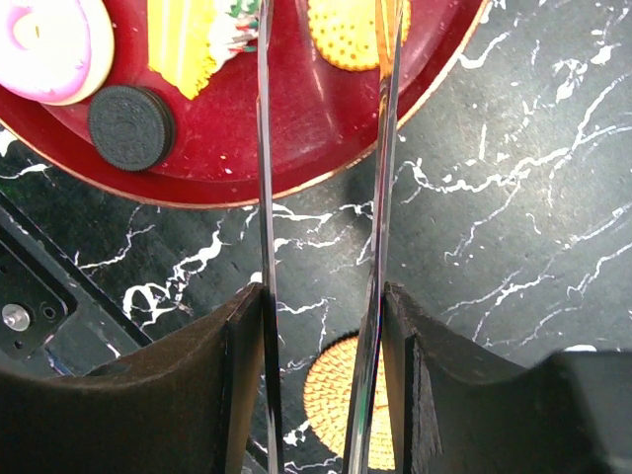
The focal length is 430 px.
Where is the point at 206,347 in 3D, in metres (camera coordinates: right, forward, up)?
(-0.022, 0.088, -0.022)

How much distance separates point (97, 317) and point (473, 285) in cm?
24.7

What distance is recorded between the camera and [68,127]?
0.833 ft

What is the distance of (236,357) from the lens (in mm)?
104

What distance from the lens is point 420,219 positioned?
0.234 m

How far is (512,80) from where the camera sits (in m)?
0.205

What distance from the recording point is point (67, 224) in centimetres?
27.8

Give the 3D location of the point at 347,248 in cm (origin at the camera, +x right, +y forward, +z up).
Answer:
(1.8, 24.6, -0.7)

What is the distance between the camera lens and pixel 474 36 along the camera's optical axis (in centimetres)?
20.3

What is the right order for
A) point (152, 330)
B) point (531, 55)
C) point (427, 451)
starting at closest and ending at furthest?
point (427, 451) < point (531, 55) < point (152, 330)

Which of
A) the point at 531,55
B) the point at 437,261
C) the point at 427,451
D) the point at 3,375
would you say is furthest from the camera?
the point at 437,261

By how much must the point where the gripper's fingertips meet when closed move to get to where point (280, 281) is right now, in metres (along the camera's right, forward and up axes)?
(-0.023, 0.111, -0.008)

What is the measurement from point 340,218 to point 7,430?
209mm

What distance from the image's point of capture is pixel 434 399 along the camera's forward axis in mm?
62

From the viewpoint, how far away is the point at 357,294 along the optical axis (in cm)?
25.3

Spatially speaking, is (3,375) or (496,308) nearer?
(3,375)

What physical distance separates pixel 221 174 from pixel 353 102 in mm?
83

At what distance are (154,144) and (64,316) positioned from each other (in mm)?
146

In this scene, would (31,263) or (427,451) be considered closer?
(427,451)

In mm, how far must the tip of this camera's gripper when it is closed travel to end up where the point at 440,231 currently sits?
110

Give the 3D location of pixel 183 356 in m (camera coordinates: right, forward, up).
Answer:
(-0.025, 0.083, -0.023)

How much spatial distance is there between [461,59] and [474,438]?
0.654ft

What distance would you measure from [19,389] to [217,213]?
219 mm

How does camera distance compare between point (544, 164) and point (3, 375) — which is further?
point (544, 164)

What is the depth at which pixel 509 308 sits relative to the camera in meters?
0.237

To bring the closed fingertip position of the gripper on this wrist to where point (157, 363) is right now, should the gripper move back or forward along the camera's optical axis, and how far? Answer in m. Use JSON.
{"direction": "back", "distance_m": 0.070}

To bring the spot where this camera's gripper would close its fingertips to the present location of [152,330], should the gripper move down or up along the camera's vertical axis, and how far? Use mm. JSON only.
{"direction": "down", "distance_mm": 42}
